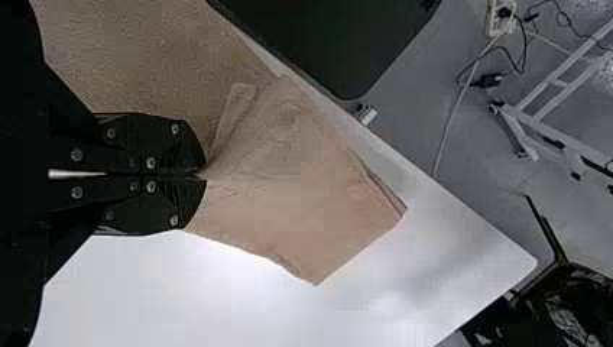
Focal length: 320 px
### Guess how far point (347, 276) is from the lens. Answer in cm. Roughly is fine.
52 cm

### Camera-wise, point (273, 285) or point (594, 260), which is closer?
point (273, 285)

### Can you measure point (594, 260) to point (273, 285)? Answer in cm. Roughly is fine.
363 cm

### So how far away from us is point (489, 136) in this picture? Answer in cm. Roughly is fine.
160 cm

